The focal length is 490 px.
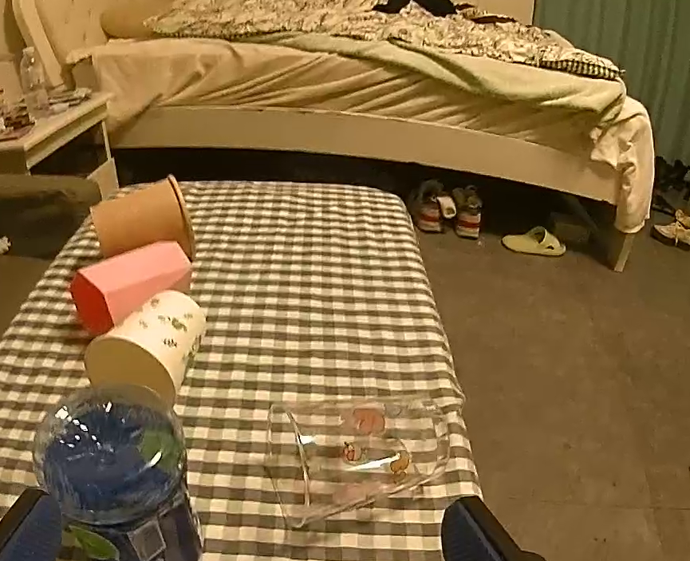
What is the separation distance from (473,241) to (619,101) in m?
0.705

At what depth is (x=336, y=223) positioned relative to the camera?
1.859ft

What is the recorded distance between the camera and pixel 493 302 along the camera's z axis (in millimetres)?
1365

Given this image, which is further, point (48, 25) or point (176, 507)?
point (48, 25)

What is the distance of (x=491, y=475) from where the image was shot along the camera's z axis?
2.933 ft

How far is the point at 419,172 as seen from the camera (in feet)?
5.798

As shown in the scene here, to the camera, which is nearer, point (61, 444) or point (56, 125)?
point (61, 444)

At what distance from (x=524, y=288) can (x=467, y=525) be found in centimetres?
144.3

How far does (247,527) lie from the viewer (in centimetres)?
25.7

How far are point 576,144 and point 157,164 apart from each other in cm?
149.0

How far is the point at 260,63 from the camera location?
4.496 feet

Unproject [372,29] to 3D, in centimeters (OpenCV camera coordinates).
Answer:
(11.5, -78.9, 141.1)

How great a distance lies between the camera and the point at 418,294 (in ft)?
1.523

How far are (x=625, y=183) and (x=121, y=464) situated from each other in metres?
1.656

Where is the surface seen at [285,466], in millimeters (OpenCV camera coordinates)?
(-36, 118, 297)

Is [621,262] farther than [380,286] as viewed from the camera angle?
Yes

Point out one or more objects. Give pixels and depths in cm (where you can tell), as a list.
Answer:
- clear glass cup (358, 458)
- blue cup (123, 490): 17.0 cm

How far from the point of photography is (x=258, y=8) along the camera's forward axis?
148.8cm
